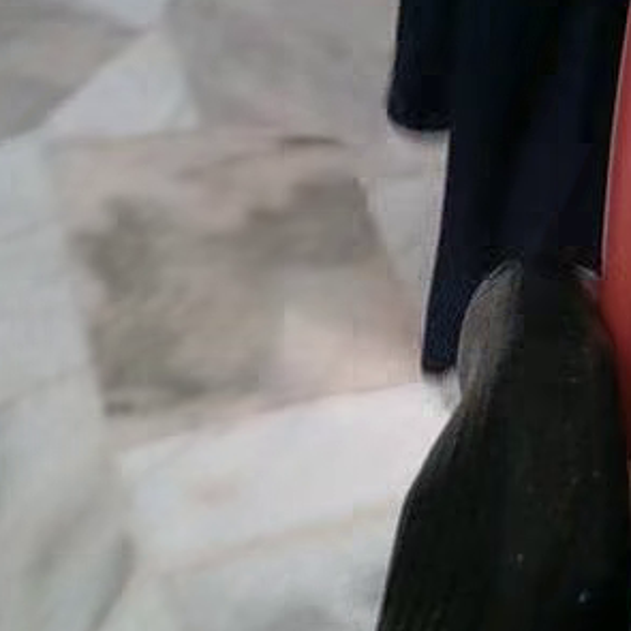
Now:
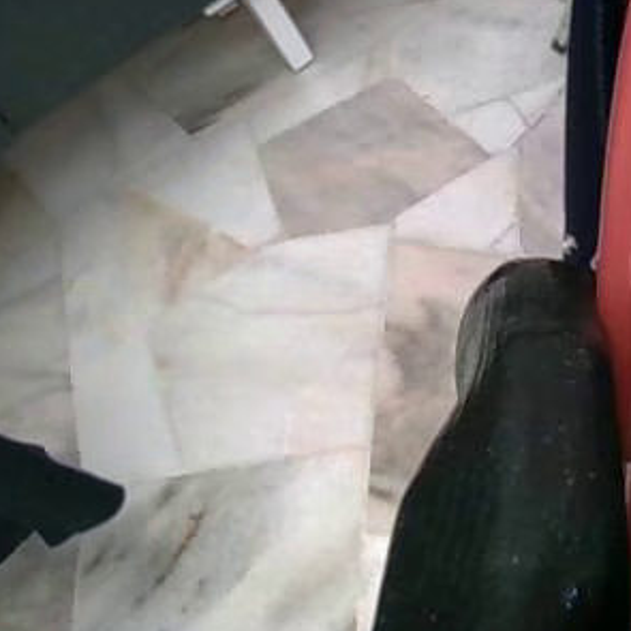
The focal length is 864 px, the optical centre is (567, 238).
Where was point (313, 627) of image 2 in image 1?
[84, 563]
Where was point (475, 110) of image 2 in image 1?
out of view
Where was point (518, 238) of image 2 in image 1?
[198, 111]
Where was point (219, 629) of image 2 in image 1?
out of view
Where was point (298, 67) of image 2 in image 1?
out of view
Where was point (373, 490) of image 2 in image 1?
[111, 408]
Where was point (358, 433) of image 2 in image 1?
[75, 357]
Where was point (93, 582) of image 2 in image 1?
out of view
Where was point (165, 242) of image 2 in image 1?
out of view
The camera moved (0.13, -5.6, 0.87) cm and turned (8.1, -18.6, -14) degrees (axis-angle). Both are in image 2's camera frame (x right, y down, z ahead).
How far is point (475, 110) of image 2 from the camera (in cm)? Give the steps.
In image 1: out of view, so can't triangulate
Estimated depth ≈ 119.1 cm
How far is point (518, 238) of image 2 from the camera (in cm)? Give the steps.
In image 1: (198, 111)
Lens distortion: small
Without the rotation = (198, 111) rotated by (-8.1, 18.6, 14) degrees = (522, 193)
Parallax in y = 193 - 238 = -45 px
Pixels from centre = 193 - 238 = -45 px
Depth = (focal length × move down - pixels from centre × move ahead) / parallax = (864 × (-5.6) - (-45) × 0.87) / (-45) = (-4838.4 - (-39.15)) / (-45) = -4799.25 / (-45) = 106.7 cm
